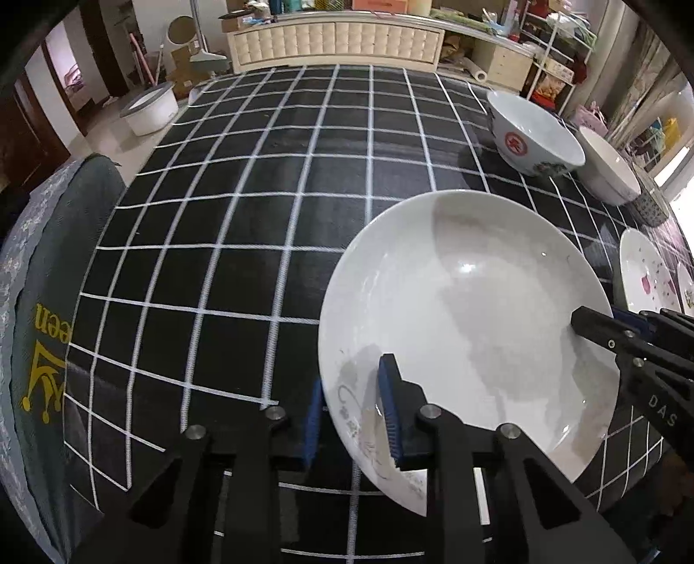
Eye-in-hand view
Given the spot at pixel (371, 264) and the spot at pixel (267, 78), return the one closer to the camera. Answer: spot at pixel (371, 264)
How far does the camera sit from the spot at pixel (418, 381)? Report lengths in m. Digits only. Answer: 0.129
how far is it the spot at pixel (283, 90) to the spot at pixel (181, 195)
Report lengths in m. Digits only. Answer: 0.198
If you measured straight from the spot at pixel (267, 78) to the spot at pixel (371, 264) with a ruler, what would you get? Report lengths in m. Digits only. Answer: 0.360
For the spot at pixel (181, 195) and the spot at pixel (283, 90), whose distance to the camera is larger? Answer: spot at pixel (283, 90)
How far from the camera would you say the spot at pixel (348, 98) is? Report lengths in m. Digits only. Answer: 0.250
